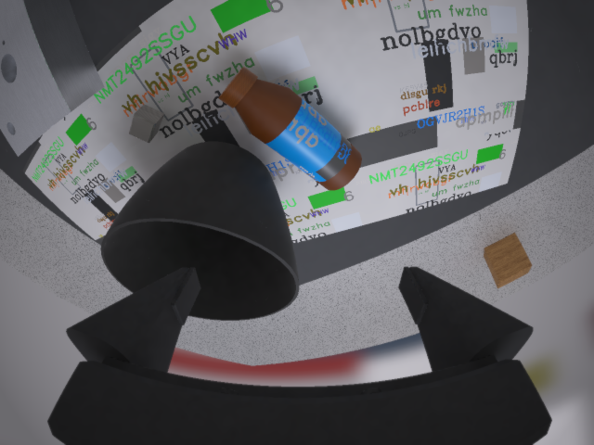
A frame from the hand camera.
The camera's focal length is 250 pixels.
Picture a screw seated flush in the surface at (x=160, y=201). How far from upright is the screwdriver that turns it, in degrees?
86 deg
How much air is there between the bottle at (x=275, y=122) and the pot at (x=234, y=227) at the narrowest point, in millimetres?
23 millimetres
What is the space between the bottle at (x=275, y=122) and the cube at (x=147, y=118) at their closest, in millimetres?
62 millimetres
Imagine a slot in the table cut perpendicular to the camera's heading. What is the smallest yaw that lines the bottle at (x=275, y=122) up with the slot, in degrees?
43 deg
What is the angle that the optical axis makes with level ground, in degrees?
41 deg
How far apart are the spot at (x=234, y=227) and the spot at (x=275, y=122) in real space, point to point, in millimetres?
77 millimetres
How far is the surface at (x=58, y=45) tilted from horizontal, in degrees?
90 deg
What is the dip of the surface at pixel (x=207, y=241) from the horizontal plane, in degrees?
76 deg
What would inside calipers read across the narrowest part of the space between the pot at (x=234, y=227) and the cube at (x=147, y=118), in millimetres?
24 millimetres
